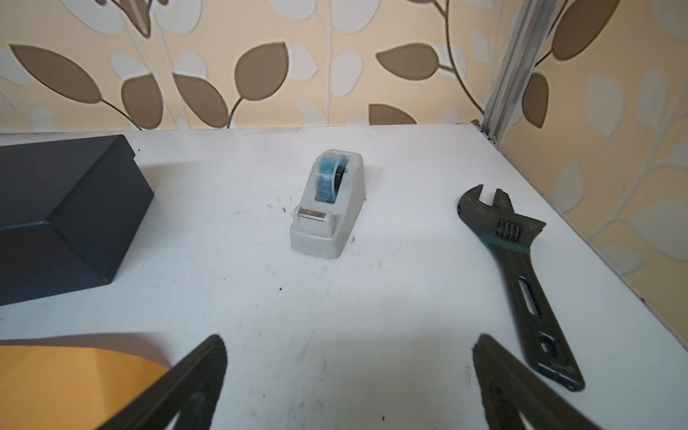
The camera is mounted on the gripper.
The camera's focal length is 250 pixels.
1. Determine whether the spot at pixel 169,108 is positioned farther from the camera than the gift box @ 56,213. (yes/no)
Yes.
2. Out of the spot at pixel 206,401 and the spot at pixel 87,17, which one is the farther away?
The spot at pixel 87,17 is the farther one.
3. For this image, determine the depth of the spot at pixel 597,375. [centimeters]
Depth: 18.0 centimeters.
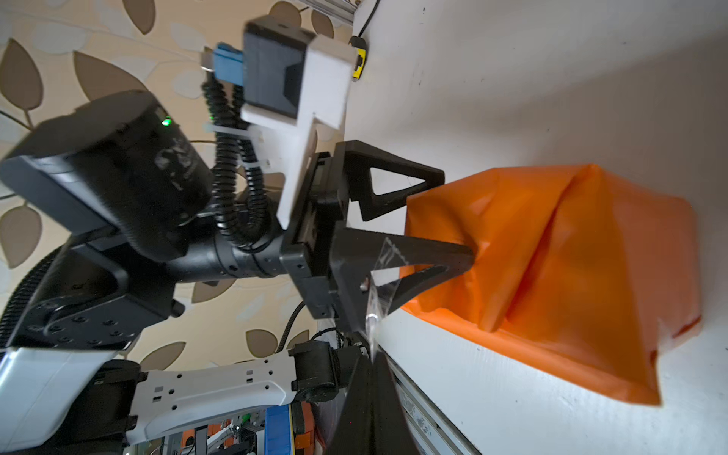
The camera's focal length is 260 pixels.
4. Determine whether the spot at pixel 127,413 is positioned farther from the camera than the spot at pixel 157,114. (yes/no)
Yes.
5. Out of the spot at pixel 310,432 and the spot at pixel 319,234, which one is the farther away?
The spot at pixel 310,432 is the farther one.
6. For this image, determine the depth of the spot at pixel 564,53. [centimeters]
Depth: 22.0 centimeters.
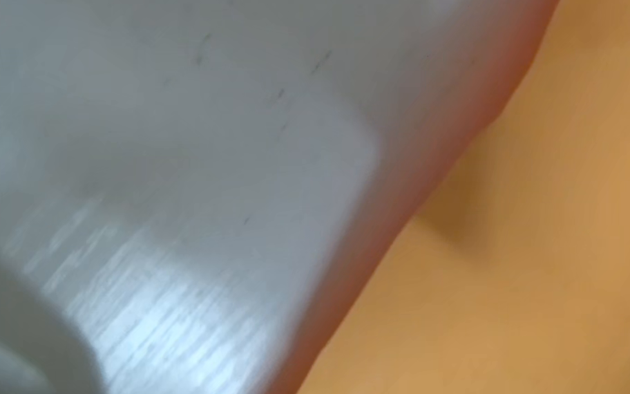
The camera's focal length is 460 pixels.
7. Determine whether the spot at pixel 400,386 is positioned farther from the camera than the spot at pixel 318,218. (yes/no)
Yes.
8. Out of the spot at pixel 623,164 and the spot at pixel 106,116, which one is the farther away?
The spot at pixel 623,164 is the farther one.
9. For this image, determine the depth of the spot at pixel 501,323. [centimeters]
Depth: 14.9 centimeters.
